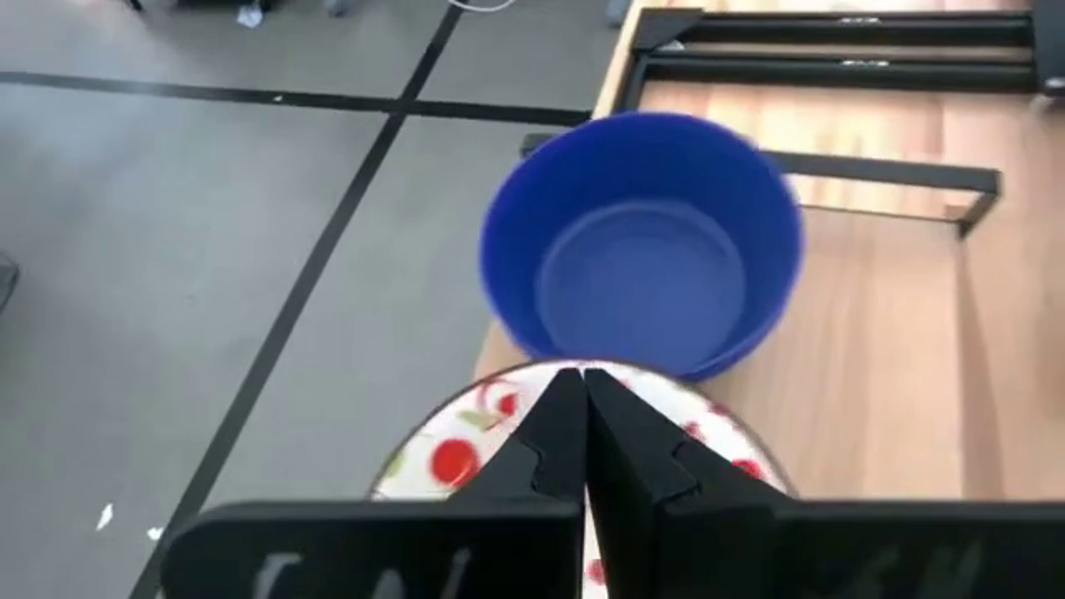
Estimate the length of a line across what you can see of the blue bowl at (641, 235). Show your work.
Physical size ≈ 11.6 cm
Opposite edges: (487, 220), (799, 262)
Size in the image = √((799 - 487)² + (262 - 220)²) = 315 px
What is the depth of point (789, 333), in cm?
22.5
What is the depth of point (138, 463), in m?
1.443
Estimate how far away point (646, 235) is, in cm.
24.2
